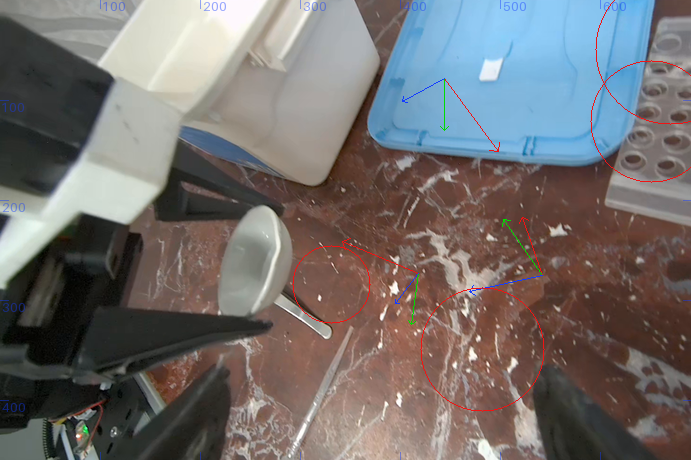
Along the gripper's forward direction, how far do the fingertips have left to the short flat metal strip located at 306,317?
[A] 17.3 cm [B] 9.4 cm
[A]
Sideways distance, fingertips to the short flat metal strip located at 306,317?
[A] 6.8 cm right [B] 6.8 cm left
[B]
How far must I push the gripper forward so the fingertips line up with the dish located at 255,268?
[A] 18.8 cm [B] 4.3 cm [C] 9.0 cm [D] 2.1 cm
[C]
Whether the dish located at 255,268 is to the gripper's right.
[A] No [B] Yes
[A]
